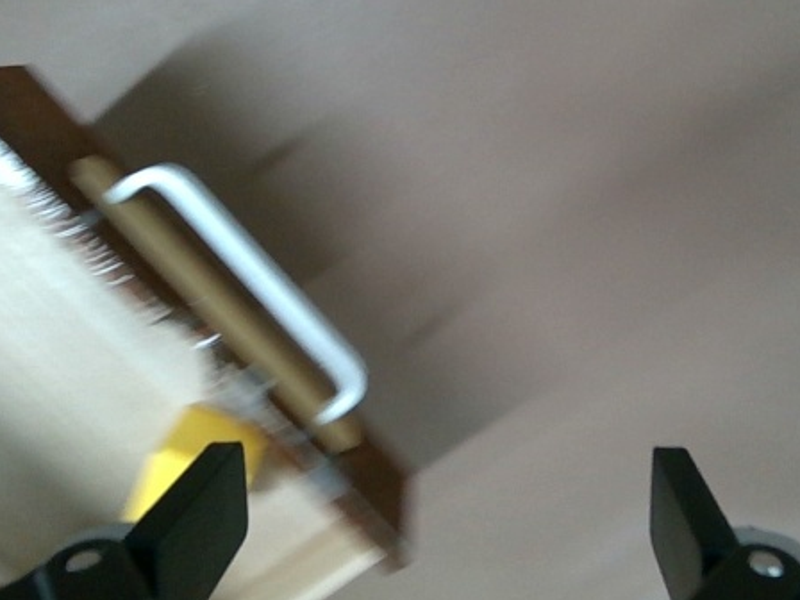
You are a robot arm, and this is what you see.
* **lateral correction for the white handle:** Left 156 millimeters
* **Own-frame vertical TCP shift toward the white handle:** Up
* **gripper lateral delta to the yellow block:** Left 159 millimeters
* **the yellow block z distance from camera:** 399 millimeters
